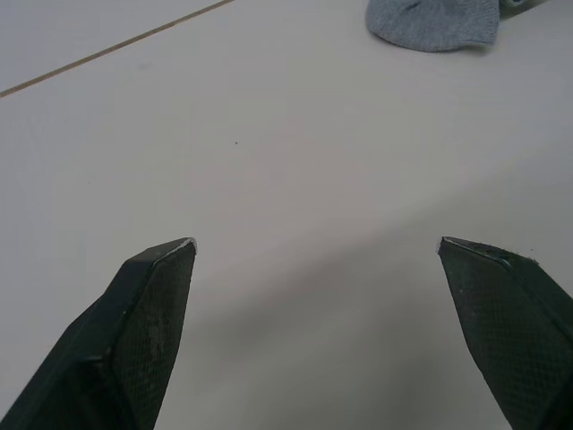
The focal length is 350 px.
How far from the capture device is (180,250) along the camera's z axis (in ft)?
0.29

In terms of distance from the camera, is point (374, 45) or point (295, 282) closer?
point (295, 282)

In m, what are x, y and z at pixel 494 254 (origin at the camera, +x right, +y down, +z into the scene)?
(0.046, 0.009, 0.077)

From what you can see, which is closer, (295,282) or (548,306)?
(548,306)

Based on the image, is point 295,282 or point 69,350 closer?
point 69,350

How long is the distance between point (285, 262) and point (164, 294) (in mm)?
77

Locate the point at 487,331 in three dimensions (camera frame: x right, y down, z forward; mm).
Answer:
(45, 27, 78)

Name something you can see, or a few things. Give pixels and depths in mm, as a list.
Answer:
- grey sock [434, 23]: 200 mm

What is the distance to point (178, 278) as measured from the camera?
0.285 feet

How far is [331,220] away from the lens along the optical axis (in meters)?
0.16

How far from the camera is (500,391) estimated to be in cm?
7.4

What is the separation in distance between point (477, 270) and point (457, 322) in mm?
15

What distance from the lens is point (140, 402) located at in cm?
6.4

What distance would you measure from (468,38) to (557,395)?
0.20 m

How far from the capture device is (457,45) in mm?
197

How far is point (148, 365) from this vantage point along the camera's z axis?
0.220 feet

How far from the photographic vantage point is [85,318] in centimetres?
6.3
